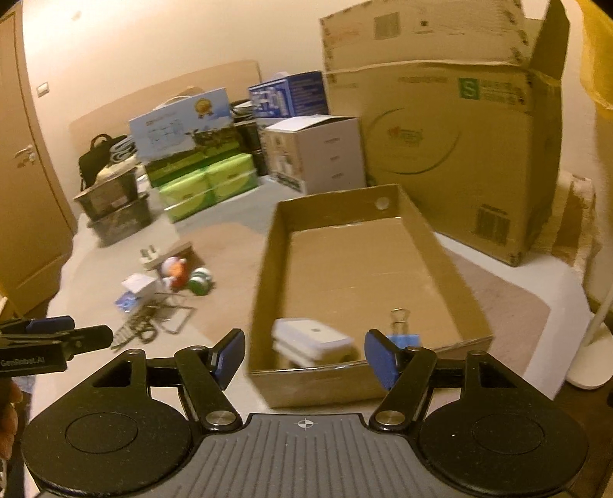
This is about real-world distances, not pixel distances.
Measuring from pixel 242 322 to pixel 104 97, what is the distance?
5.875ft

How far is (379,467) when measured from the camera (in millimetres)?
40

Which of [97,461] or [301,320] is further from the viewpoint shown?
[301,320]

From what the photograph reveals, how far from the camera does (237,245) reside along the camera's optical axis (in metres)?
0.523

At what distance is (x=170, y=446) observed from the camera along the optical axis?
4.3cm

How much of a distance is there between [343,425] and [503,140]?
0.362 meters

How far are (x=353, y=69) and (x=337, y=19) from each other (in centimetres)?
11.2

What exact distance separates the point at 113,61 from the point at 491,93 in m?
1.953

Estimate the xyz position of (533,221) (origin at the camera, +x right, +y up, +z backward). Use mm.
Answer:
(327, 46, -322)

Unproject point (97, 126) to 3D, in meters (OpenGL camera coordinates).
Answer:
(-1.243, 0.755, -1.283)

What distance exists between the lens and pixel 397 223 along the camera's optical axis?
48.0 cm

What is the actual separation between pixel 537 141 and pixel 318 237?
370 millimetres

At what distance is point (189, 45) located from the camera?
141.8 centimetres

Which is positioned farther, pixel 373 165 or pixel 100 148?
pixel 100 148

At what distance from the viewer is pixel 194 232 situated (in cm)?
60.6

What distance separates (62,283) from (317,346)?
28.49 inches

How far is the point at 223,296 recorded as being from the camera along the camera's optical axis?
1.327ft

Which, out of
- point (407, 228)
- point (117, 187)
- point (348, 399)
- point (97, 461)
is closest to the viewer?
point (97, 461)

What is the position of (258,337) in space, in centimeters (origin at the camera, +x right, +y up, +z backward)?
(-4.5, -8.3, -26.2)

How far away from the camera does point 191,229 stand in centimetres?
62.5

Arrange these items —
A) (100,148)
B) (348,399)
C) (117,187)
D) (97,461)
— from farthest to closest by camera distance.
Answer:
(100,148) > (117,187) > (348,399) > (97,461)

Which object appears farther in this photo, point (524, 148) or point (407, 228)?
point (407, 228)

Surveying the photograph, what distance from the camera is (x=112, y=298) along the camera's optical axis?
45.3 centimetres
